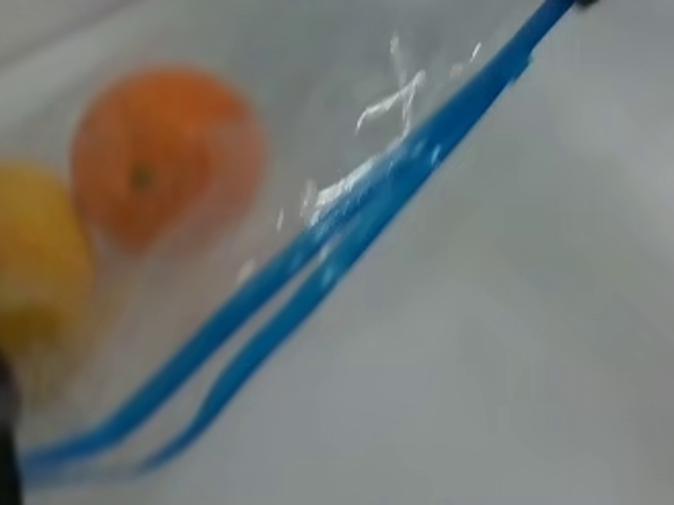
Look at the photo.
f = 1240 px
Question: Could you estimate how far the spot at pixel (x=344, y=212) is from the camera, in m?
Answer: 0.546 m.

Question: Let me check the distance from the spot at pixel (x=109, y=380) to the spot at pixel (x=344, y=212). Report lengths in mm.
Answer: 130 mm.

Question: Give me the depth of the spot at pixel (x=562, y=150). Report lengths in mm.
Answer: 571 mm.

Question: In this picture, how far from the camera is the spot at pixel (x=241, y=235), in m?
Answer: 0.540 m.

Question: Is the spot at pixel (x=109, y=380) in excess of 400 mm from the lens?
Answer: Yes.

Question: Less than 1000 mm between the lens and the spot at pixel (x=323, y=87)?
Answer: Yes.

